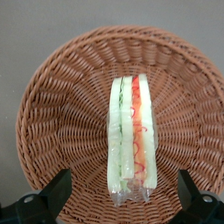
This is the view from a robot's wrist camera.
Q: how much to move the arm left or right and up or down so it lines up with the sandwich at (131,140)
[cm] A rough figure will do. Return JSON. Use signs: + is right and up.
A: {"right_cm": 0, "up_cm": 2}
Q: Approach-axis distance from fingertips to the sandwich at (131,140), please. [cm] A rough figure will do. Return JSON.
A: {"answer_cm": 2}
